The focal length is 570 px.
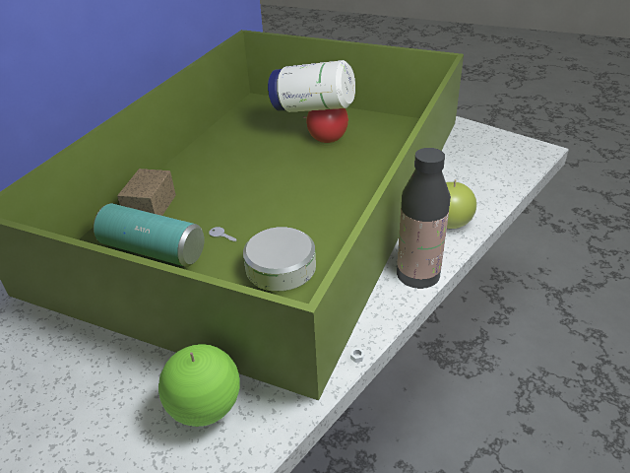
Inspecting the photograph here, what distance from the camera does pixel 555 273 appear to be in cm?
161.9

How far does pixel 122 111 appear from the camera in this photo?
2.563 ft

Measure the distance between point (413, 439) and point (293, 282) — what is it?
0.734 m

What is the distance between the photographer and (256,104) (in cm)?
105.0

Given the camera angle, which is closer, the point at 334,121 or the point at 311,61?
the point at 334,121

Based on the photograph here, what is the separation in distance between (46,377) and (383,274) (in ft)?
1.252

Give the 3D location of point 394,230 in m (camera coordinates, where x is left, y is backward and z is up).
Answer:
(-0.097, -0.696, 0.008)

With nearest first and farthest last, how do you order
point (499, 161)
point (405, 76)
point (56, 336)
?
1. point (56, 336)
2. point (499, 161)
3. point (405, 76)

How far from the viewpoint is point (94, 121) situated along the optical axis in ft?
3.210

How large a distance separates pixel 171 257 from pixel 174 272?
6.53 inches

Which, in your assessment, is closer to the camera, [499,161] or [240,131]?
[499,161]

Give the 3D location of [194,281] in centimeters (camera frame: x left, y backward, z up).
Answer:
(10.8, -51.0, -4.0)

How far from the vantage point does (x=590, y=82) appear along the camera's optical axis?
2.605 m

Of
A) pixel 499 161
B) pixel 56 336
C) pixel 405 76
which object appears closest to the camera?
pixel 56 336

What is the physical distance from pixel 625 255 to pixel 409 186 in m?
1.346

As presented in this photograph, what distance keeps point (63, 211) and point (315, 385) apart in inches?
15.95

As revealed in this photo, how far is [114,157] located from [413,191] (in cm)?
42.8

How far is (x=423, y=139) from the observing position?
0.745m

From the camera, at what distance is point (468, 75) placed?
2718 mm

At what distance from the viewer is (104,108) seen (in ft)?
3.228

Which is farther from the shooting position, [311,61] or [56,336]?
[311,61]

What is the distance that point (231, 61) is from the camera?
100.7 centimetres

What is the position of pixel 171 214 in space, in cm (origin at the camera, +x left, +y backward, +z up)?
(19.9, -78.9, 3.1)
